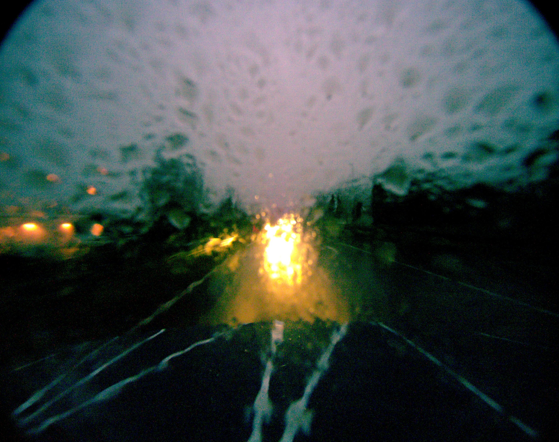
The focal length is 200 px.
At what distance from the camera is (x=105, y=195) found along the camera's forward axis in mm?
22275

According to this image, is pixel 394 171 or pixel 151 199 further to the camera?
pixel 394 171

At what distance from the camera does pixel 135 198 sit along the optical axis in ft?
36.0

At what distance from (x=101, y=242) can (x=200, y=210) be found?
21.6 meters

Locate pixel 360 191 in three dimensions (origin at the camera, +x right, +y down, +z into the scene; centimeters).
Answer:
(2576, -1023, 6319)

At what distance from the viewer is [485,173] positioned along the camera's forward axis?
35.1 meters

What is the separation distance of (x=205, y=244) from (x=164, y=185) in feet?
35.3

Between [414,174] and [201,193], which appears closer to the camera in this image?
[201,193]

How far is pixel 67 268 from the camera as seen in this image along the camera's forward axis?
1595cm

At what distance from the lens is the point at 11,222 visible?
23.7m

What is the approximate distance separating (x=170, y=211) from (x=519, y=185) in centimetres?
8855

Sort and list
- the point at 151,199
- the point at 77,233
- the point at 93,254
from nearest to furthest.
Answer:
1. the point at 151,199
2. the point at 93,254
3. the point at 77,233

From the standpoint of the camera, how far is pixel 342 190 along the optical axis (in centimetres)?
3222

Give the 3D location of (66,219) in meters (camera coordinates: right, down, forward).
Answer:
(-33.24, -0.60, 30.52)

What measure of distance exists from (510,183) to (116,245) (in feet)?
293

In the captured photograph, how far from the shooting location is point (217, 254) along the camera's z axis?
1081 centimetres

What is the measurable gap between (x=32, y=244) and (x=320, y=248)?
37.7 m

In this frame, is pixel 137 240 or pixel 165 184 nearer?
pixel 165 184

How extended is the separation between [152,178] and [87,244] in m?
22.7

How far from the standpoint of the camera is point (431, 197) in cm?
3958

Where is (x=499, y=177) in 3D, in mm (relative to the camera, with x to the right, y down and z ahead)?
(38731, -8008, 34794)

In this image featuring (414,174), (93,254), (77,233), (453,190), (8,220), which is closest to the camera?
(414,174)

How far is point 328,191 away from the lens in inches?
2869
